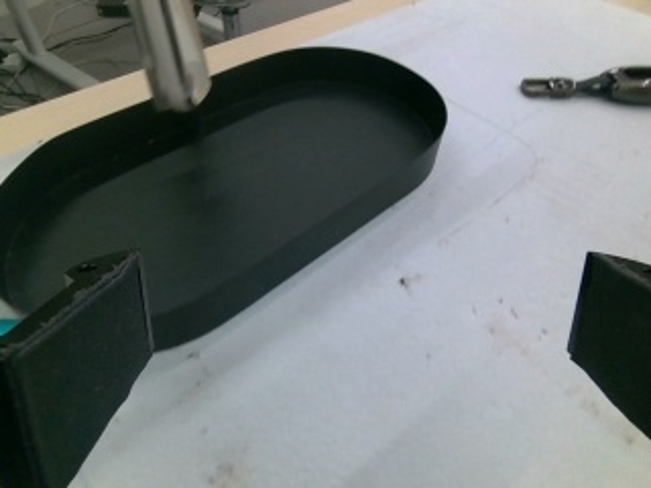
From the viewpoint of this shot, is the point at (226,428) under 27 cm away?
Yes
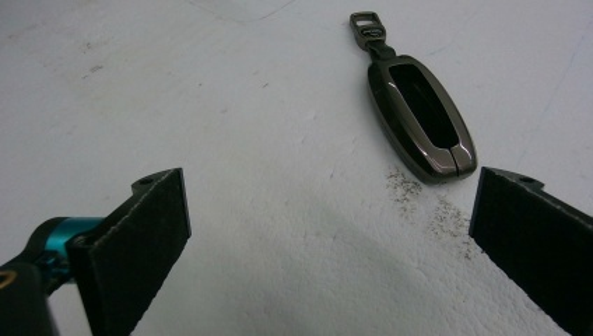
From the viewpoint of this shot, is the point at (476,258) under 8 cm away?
No
